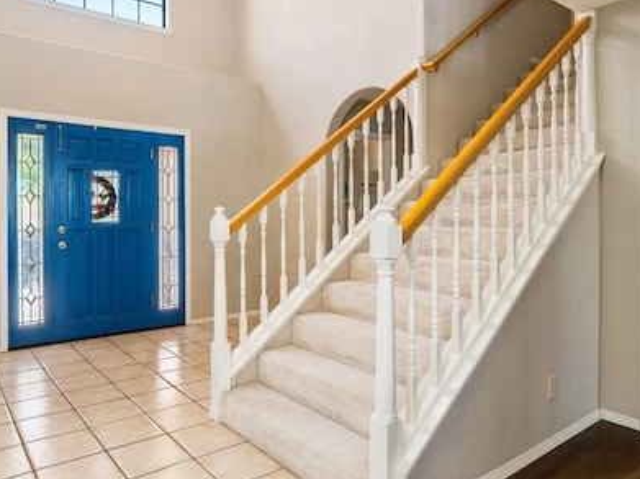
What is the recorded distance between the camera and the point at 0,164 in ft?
13.6

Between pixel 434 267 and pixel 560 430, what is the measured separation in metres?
1.43

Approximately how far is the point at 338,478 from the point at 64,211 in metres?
3.66

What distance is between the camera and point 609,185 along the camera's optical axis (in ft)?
10.2

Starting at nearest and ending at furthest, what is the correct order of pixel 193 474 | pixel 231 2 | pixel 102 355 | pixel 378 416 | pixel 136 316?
pixel 378 416 < pixel 193 474 < pixel 102 355 < pixel 136 316 < pixel 231 2

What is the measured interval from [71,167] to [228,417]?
3020 mm

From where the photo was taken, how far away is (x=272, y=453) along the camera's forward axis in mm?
2520

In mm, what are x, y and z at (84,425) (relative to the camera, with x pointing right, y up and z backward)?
(-1397, -1100, -2818)

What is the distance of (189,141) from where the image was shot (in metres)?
5.27

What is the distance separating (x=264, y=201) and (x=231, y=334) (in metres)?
2.18

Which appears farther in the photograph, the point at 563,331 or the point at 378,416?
the point at 563,331

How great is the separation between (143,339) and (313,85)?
123 inches

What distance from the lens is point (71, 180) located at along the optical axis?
4.51 metres

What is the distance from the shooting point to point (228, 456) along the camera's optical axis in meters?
2.52

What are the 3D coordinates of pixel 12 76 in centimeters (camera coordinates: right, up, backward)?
(-277, 147, -418)

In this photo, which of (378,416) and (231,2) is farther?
(231,2)

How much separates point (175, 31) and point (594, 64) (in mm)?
4732

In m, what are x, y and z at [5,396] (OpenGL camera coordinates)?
(-2.16, -1.08, -3.23)

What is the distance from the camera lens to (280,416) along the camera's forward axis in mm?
2575

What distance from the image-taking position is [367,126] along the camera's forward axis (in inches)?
154

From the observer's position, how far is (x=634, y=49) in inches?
118

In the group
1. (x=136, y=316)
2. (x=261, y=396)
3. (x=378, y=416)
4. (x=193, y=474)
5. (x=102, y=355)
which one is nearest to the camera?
(x=378, y=416)
